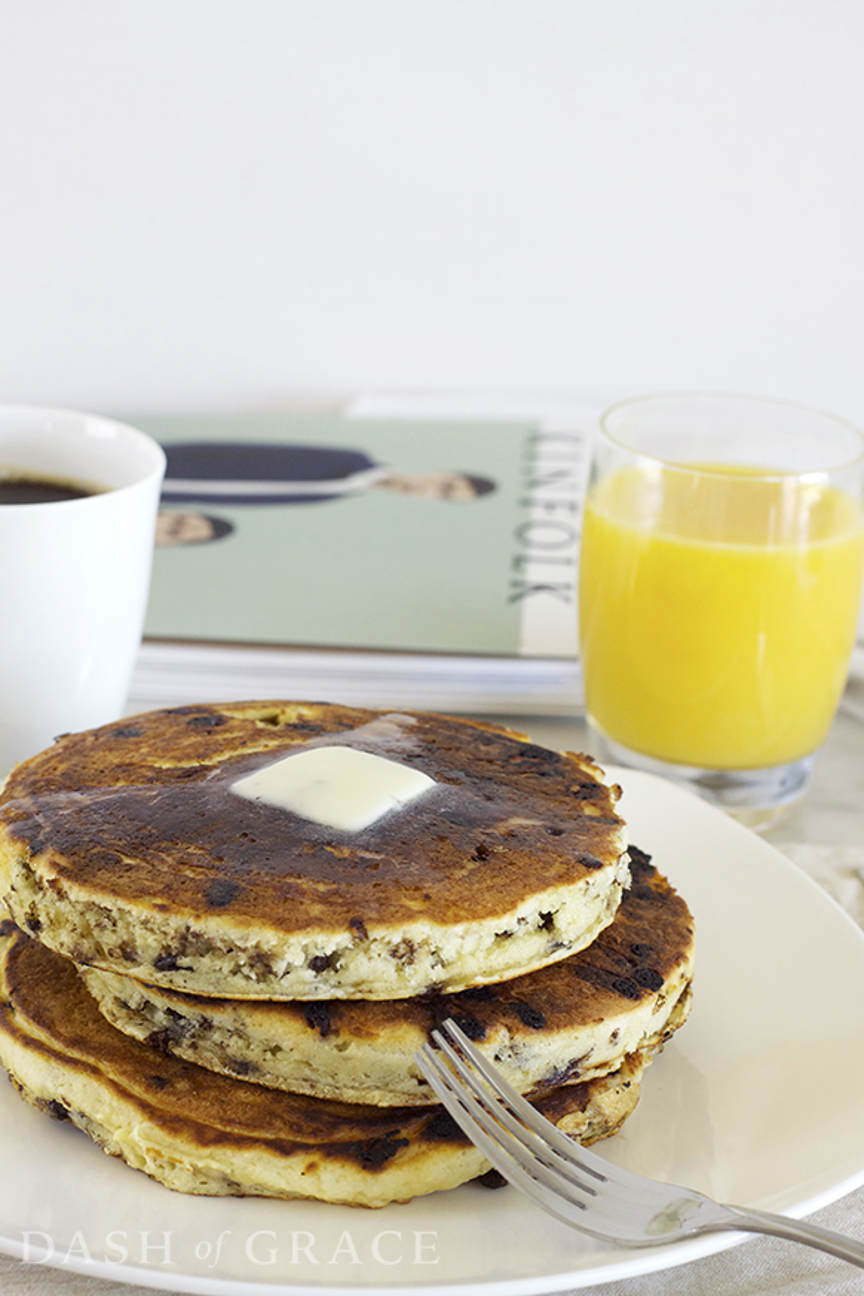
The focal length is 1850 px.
Estimate how far from the lens the fork tine at column 498, row 1142 is.

33.7 centimeters

Please report the distance between the lens and the pancake at column 492, row 1016.

35.6 centimeters

Need the farther of the magazine at column 367, row 561 and pixel column 527, row 5 from the camera.

pixel column 527, row 5

What distance separates the pat of butter from the camera?

38.2 centimeters

For this photo, is pixel column 835, row 24 or pixel column 410, row 689 closer to the camera?

pixel column 410, row 689

Has pixel column 325, row 1054 got more than 15 centimeters of space between it and the camera?

yes

distance the pancake at column 492, row 1016 and the magazine at column 367, row 561

30.2 centimeters

